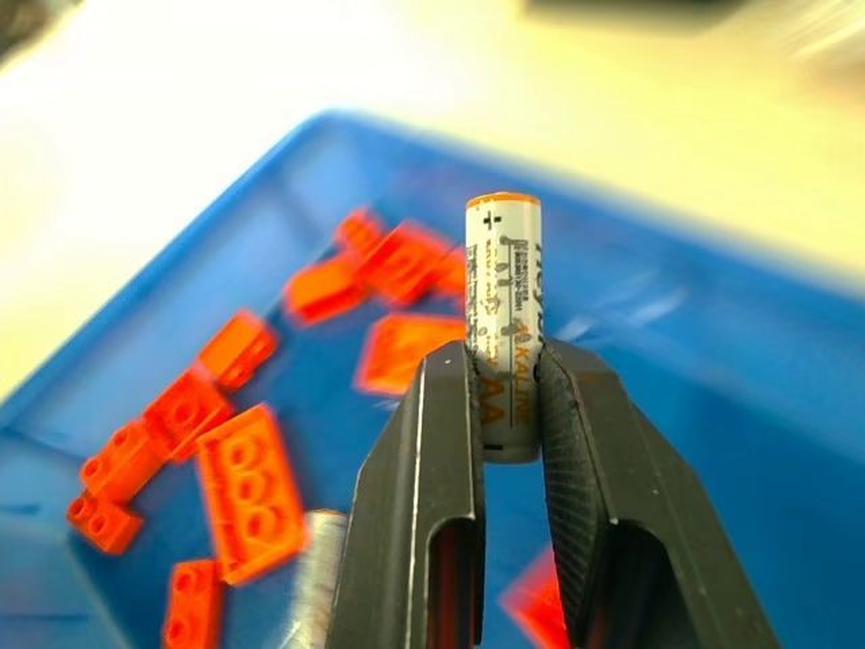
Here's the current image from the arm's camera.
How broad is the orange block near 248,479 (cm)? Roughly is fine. 3 cm
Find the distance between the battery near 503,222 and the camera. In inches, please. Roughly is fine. Depth: 4 in.
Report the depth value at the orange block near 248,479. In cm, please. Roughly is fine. Maybe 20 cm.
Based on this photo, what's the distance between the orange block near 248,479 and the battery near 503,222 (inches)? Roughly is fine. About 6 in.
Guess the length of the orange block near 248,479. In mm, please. Roughly 60 mm.
